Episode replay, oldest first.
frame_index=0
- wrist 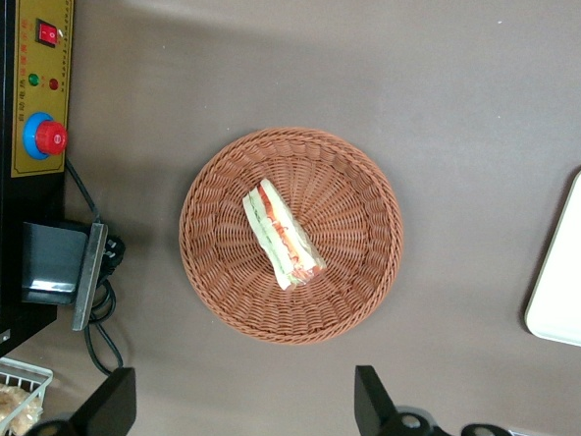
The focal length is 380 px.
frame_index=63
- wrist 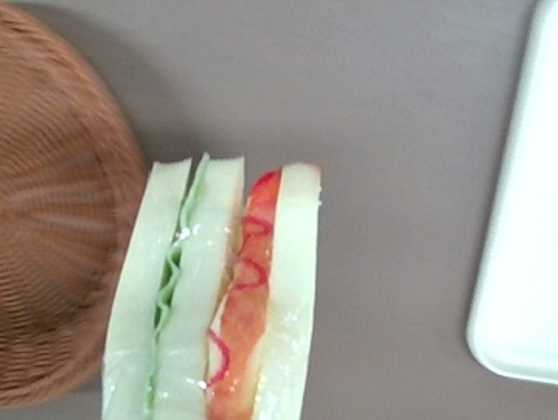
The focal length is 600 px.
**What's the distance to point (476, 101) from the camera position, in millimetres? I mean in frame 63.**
Roughly 394 mm

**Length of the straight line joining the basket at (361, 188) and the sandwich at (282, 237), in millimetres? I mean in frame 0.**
Roughly 136 mm

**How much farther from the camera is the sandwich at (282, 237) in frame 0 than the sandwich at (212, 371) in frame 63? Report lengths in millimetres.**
322 mm

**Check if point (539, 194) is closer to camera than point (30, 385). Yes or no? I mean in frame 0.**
Yes

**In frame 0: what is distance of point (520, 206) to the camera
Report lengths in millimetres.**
Roughly 531 mm

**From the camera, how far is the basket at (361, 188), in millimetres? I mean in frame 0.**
Roughly 512 mm

